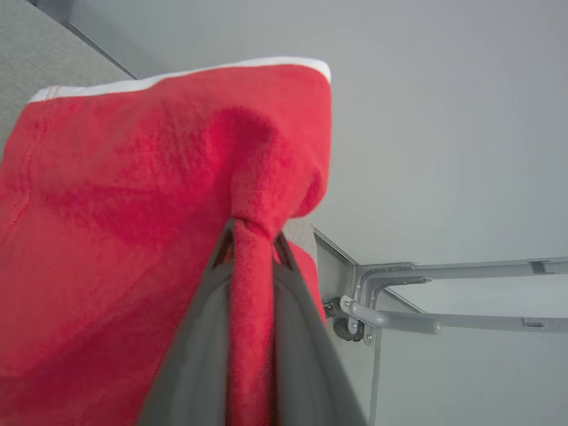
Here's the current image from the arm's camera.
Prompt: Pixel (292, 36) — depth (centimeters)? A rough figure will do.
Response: 40 cm

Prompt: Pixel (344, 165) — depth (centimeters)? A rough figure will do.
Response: 58 cm

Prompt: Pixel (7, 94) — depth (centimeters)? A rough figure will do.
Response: 15 cm

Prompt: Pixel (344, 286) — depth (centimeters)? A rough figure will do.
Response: 90 cm

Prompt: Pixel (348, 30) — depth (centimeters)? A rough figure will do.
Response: 38 cm

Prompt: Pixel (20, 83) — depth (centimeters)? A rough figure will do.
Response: 15 cm

